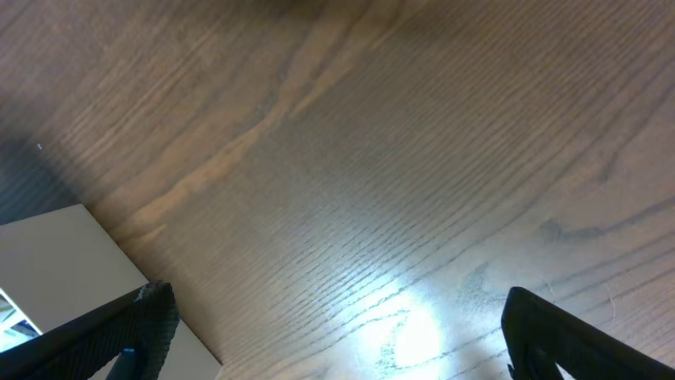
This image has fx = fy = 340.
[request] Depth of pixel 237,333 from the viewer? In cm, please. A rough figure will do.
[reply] roughly 30 centimeters
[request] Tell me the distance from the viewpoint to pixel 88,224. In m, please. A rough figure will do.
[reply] roughly 0.28 meters
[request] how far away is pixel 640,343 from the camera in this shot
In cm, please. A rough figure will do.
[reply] roughly 27 centimeters
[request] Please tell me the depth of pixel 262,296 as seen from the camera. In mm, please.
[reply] roughly 289 millimeters
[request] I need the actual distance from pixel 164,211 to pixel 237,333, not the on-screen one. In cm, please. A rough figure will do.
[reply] roughly 12 centimeters
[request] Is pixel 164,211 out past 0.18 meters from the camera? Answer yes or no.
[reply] yes
